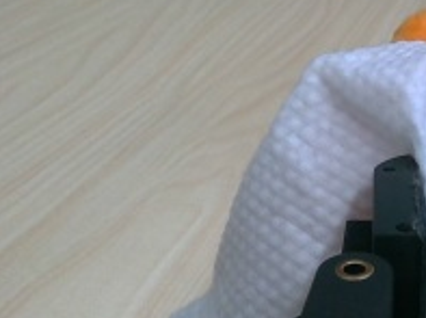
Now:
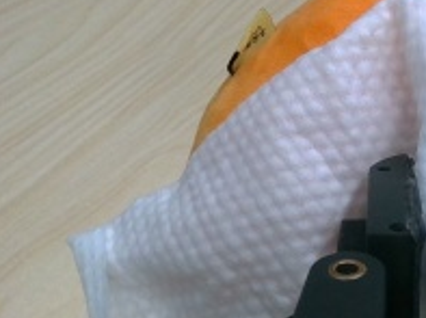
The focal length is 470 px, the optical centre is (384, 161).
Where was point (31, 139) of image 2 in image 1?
[34, 179]
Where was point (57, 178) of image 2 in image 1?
[60, 216]
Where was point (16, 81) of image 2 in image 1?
[18, 123]
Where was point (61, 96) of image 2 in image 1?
[62, 137]
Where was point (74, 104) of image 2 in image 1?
[75, 145]
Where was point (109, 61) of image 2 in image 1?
[107, 103]
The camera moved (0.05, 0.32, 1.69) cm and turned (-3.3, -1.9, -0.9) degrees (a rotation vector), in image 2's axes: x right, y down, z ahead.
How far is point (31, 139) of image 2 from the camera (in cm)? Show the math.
Match in image 1: (34, 179)
Lens distortion: too large to triangulate
Depth by eye ≈ 21.4 cm
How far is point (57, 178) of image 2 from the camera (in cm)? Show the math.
Match in image 1: (60, 216)
Lens distortion: too large to triangulate
Depth by eye ≈ 20.1 cm
